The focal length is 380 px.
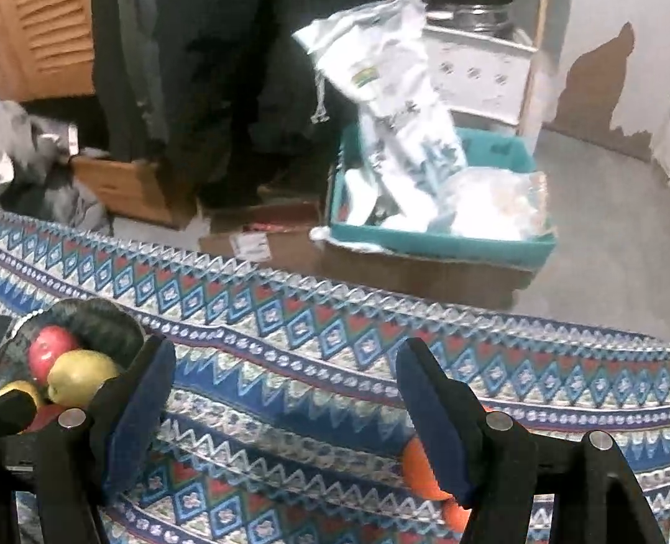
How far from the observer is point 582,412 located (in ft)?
1.140

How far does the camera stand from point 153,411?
90mm

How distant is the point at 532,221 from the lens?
509 mm

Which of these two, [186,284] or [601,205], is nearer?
[186,284]

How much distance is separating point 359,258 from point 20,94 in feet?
3.236

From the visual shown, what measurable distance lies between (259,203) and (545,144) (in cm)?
117.9

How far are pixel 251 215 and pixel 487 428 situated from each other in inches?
32.51

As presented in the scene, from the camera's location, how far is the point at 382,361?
39.0cm

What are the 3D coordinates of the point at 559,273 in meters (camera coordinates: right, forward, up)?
(0.626, 0.937, -0.014)

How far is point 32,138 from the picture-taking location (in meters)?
0.675

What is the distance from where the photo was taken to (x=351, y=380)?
1.241 feet

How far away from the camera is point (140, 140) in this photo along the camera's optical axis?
0.631 meters

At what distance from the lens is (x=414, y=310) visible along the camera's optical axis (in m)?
0.406

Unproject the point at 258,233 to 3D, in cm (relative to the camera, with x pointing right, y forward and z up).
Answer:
(-16.1, 79.1, 8.1)

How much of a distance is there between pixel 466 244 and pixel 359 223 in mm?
165

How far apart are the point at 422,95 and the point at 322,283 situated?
37.9 centimetres

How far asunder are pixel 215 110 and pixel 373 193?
11.38 inches

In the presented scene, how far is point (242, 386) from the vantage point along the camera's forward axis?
1.161ft

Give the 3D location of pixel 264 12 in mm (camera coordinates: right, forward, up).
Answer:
(-93, 463, 381)

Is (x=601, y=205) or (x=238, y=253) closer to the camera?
(x=238, y=253)

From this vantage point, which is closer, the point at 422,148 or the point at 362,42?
the point at 362,42

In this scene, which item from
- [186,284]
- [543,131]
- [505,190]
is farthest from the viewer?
[543,131]

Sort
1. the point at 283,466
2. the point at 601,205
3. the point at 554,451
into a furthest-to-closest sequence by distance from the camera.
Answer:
the point at 601,205, the point at 283,466, the point at 554,451
